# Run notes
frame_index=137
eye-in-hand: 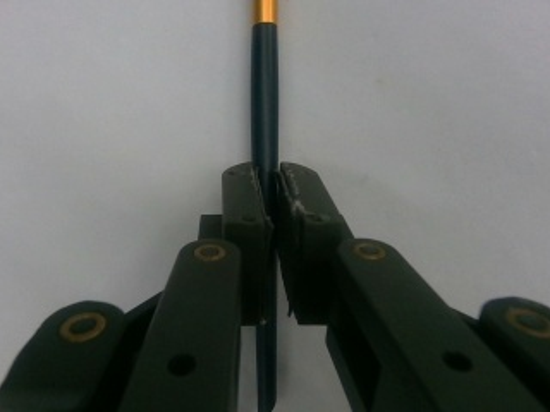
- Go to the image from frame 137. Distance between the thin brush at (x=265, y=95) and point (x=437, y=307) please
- The actual distance between the thin brush at (x=265, y=95) and point (x=437, y=307) is close to 6.8cm.
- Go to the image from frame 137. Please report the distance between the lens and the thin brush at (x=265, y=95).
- The camera sees the thin brush at (x=265, y=95) at a depth of 10.2cm.
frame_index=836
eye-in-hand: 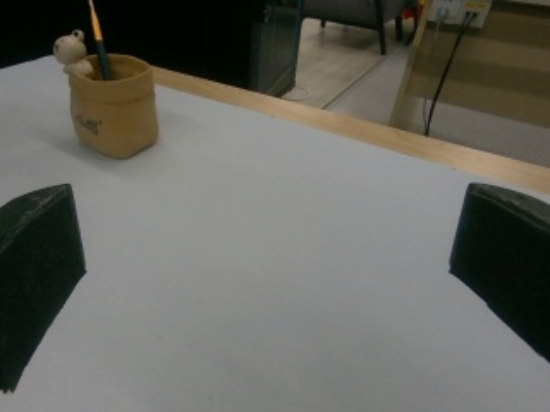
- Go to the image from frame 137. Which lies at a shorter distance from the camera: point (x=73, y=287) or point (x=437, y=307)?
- Looking at point (x=73, y=287) and point (x=437, y=307), what sits nearer the lens is point (x=437, y=307).
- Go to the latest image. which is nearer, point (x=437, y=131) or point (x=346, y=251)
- Looking at point (x=437, y=131) and point (x=346, y=251), what sits nearer the lens is point (x=346, y=251).
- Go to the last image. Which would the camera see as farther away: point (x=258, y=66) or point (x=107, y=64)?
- Looking at point (x=258, y=66) and point (x=107, y=64), the one further back is point (x=258, y=66).
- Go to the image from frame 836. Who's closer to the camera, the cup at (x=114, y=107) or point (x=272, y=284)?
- Measured from the camera, the closer of the cup at (x=114, y=107) and point (x=272, y=284) is point (x=272, y=284).
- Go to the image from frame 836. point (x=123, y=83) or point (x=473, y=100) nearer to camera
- Of point (x=123, y=83) and point (x=473, y=100), the shallower in depth is point (x=123, y=83).
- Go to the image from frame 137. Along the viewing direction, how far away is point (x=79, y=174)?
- The camera is separated from point (x=79, y=174) by 10.6cm.
